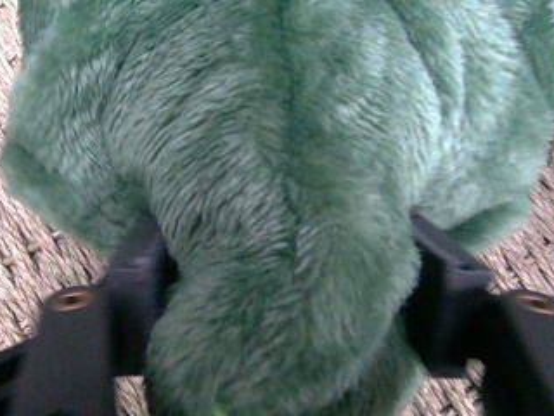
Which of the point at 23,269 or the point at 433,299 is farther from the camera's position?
the point at 23,269

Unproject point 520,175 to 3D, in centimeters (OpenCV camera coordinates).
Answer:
(6.0, -0.8, 9.8)

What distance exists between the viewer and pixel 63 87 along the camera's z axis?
8.1cm

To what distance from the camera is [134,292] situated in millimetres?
71

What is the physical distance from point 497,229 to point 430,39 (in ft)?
0.173

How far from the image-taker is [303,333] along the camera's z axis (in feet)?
0.229

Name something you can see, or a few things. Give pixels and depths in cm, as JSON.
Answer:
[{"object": "plush toy", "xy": [286, 146], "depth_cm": 7.5}]

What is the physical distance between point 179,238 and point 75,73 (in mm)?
44

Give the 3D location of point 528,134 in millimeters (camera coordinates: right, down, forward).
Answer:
(60, -18, 95)

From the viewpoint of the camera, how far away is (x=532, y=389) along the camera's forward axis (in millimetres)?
56

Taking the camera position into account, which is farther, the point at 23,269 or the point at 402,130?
the point at 23,269

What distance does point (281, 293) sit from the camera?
0.071 meters

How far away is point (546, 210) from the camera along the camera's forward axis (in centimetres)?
15.6

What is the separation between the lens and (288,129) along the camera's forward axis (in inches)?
2.99

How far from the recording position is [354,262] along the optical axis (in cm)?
7.3

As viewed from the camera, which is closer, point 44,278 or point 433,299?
point 433,299

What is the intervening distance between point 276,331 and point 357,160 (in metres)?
0.037

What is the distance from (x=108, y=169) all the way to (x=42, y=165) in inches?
0.71
